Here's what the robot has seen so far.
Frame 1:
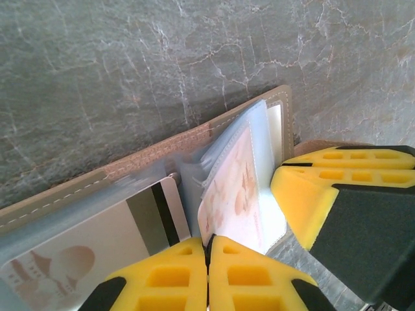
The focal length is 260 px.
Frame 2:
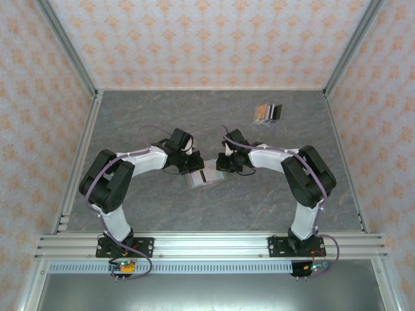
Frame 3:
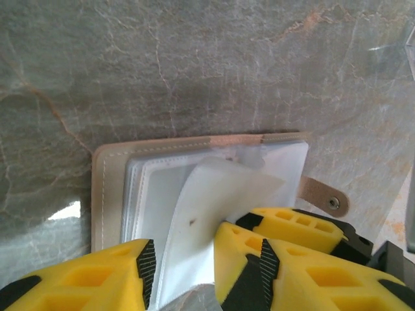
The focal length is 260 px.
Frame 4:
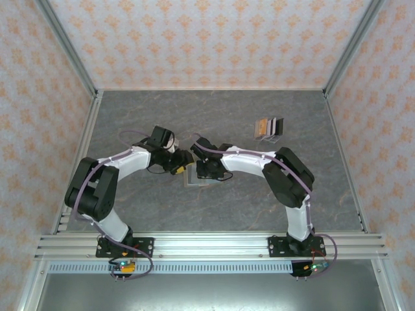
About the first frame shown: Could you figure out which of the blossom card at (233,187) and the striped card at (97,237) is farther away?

Farther: the blossom card

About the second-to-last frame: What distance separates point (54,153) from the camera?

Its depth is about 9.0 centimetres.

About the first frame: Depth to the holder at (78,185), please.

Its depth is about 8.4 centimetres.

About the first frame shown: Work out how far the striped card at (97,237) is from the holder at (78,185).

That's roughly 1.8 centimetres.

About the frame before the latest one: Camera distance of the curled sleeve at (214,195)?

Roughly 14.2 centimetres from the viewpoint.

